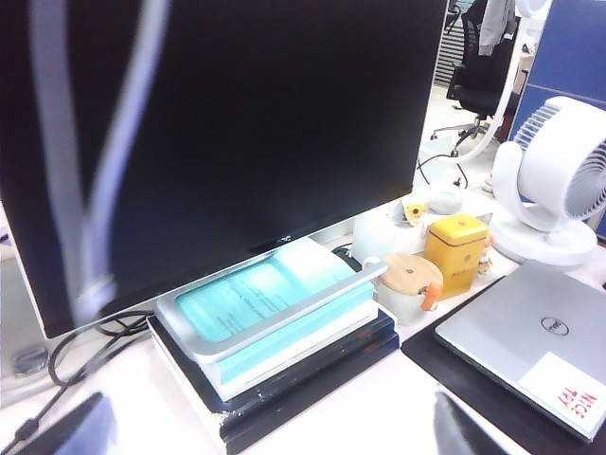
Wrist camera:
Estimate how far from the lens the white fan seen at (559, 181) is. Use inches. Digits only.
30.0
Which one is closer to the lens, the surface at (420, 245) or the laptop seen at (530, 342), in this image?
laptop seen at (530, 342)
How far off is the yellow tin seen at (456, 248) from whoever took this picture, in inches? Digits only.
27.7
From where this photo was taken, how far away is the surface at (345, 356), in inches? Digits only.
22.9
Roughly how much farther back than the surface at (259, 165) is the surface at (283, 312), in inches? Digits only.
3.2
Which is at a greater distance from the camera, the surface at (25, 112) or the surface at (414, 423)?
surface at (414, 423)
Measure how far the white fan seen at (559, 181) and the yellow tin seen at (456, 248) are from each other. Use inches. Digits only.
9.4
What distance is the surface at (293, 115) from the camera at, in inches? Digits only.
18.5
